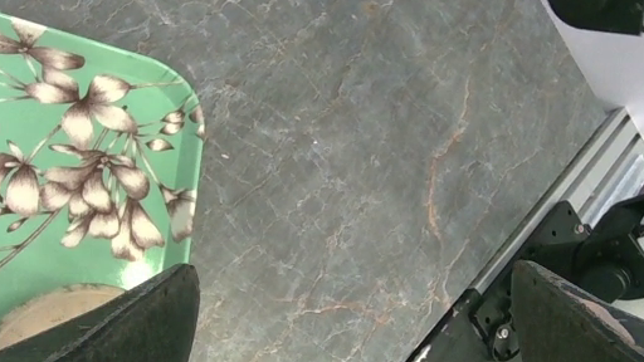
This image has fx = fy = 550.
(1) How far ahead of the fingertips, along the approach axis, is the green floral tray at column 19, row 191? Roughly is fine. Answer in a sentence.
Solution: Moving straight along its axis, the tool tip reaches the level of the green floral tray at column 19, row 191 after 5 inches.
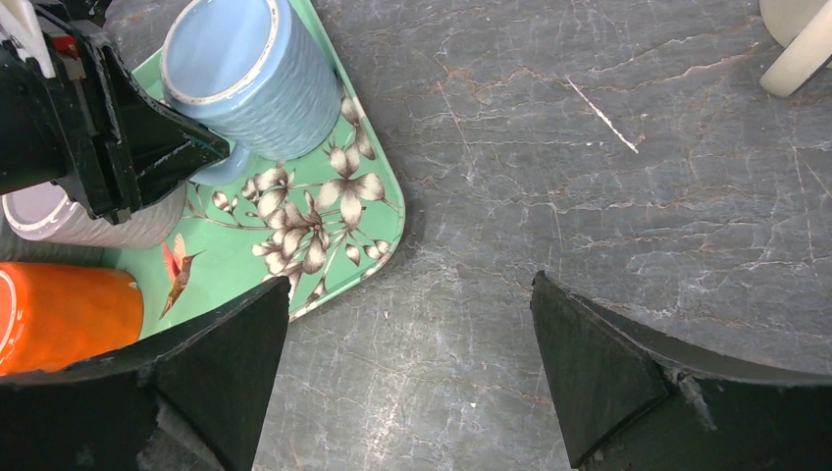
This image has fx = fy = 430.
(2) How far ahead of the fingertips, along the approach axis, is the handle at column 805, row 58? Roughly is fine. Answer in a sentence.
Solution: Moving straight along its axis, the tool tip reaches the level of the handle at column 805, row 58 after 3 inches.
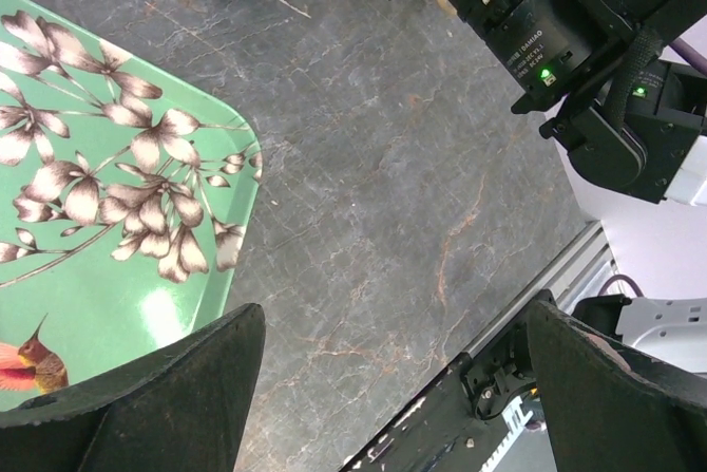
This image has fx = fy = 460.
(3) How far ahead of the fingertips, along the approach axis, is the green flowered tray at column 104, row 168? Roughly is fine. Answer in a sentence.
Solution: Moving straight along its axis, the tool tip reaches the level of the green flowered tray at column 104, row 168 after 6 inches.
